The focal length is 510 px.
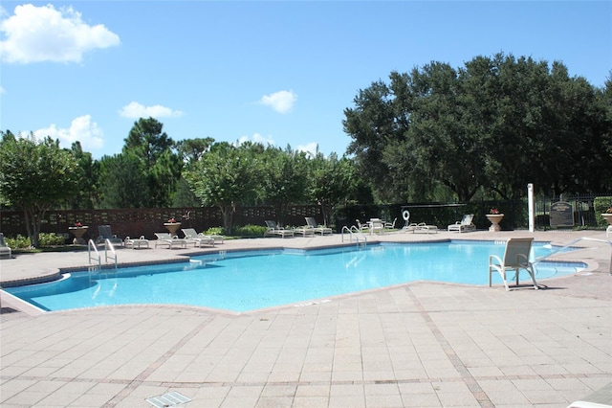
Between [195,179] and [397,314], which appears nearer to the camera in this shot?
[397,314]

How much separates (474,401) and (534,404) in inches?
16.6

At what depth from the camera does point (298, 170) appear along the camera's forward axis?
2769cm

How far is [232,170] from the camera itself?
2480 cm

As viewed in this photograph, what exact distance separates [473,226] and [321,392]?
24.1 meters

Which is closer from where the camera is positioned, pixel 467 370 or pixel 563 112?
pixel 467 370

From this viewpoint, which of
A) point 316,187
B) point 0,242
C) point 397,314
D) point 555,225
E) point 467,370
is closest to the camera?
point 467,370

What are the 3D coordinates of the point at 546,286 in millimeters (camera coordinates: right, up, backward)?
(4181, -1438, -8914)

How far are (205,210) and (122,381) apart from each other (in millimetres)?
23065

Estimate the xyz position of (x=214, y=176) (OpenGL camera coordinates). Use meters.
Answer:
(-4.41, 1.32, -24.75)

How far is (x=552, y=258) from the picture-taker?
46.1ft

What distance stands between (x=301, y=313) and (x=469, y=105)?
21759 mm

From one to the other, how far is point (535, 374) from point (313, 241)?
17679 millimetres

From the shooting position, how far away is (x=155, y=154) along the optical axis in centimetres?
4606

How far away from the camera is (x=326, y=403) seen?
13.1 feet

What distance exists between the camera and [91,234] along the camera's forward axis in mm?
23672

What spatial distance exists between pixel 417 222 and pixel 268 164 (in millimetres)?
9626

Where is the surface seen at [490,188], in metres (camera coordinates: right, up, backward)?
(11.48, 0.98, -31.98)

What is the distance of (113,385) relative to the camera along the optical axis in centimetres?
455

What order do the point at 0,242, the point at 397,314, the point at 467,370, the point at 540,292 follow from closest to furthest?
1. the point at 467,370
2. the point at 397,314
3. the point at 540,292
4. the point at 0,242

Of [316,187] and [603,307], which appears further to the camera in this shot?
[316,187]

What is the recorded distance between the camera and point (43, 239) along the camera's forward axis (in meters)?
21.0

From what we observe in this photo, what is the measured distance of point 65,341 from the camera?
6129 mm
